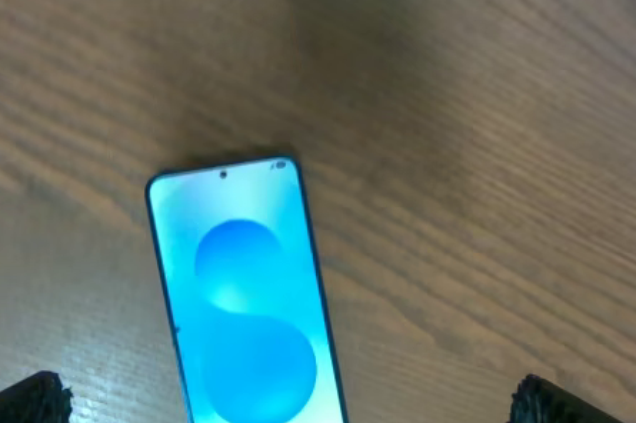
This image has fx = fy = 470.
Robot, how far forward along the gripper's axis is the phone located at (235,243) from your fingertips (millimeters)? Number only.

130

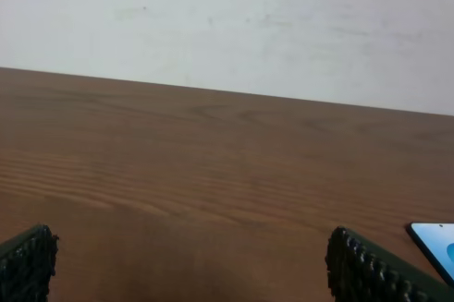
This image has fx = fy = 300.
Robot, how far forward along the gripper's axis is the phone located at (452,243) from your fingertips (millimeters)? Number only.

158

